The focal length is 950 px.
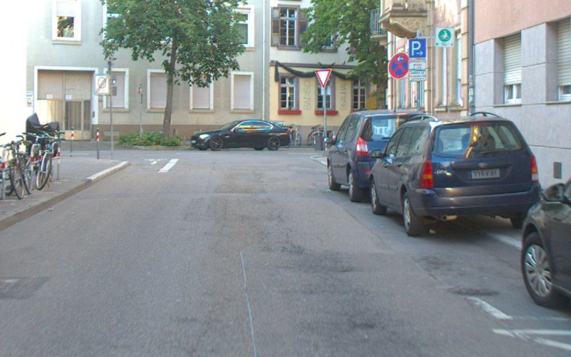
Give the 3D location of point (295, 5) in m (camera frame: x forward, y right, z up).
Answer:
(56.26, 0.61, 9.79)

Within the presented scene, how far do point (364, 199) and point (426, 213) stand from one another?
16.7 feet

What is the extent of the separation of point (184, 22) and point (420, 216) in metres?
32.6

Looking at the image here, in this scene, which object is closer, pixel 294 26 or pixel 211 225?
pixel 211 225

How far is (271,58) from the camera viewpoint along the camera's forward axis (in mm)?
55825

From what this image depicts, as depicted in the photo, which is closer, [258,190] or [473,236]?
[473,236]

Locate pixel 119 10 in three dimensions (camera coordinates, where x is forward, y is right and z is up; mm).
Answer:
(44931, -7926, 7648)

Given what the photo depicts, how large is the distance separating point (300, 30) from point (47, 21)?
49.6 feet

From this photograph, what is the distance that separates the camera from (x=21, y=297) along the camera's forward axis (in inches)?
327

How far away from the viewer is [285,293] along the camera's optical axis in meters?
8.38

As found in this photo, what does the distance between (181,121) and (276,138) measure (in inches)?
372

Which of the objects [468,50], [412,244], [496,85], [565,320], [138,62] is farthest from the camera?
[138,62]

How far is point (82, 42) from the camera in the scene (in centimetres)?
5085

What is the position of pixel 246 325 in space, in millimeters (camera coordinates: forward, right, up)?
(7016, -288, -1016)

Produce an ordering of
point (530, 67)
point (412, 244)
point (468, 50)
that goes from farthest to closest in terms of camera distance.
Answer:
point (468, 50) → point (530, 67) → point (412, 244)

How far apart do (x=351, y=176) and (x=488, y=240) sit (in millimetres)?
6035

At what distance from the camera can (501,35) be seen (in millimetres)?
21318

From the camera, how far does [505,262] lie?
1073 cm

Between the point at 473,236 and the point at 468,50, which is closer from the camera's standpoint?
the point at 473,236

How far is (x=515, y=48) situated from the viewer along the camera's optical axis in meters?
20.6

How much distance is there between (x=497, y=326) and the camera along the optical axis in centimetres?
709

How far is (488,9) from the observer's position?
21716mm

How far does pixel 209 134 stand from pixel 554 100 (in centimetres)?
2815
